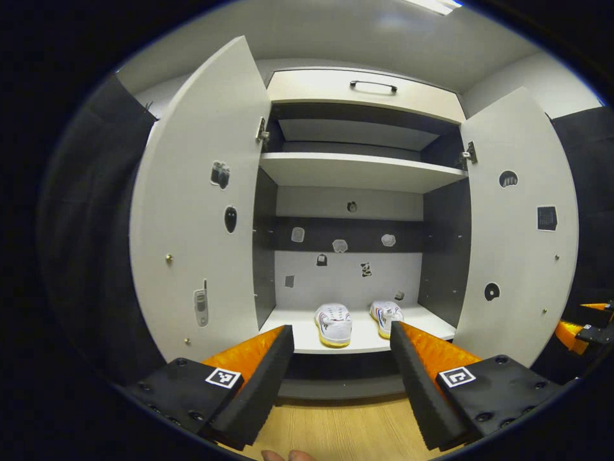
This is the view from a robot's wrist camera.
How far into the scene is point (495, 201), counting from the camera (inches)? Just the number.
10

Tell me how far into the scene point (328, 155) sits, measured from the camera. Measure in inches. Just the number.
16

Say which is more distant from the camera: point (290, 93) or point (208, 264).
point (290, 93)

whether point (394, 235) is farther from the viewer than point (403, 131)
Yes

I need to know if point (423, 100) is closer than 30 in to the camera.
Yes

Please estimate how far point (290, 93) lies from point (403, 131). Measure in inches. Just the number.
13

